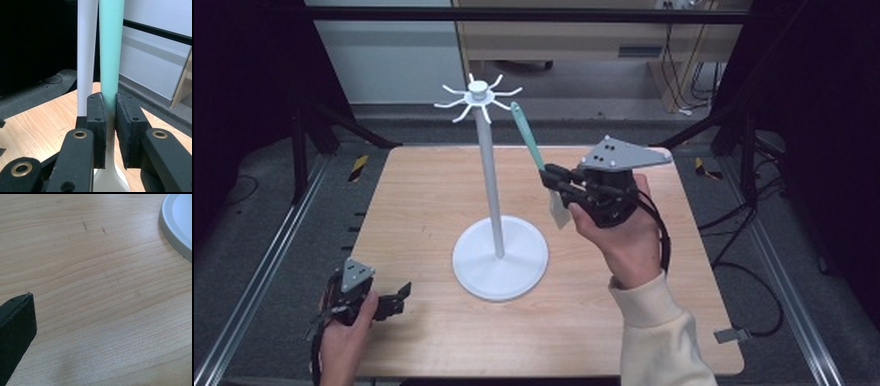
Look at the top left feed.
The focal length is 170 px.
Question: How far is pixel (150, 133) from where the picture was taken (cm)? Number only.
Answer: 7

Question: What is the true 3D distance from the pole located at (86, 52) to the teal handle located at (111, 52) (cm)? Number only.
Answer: 10

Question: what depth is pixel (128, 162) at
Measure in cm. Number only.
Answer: 8

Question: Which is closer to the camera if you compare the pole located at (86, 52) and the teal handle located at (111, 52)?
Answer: teal handle

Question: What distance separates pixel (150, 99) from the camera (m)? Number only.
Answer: 1.72

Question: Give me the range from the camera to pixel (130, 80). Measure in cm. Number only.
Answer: 185

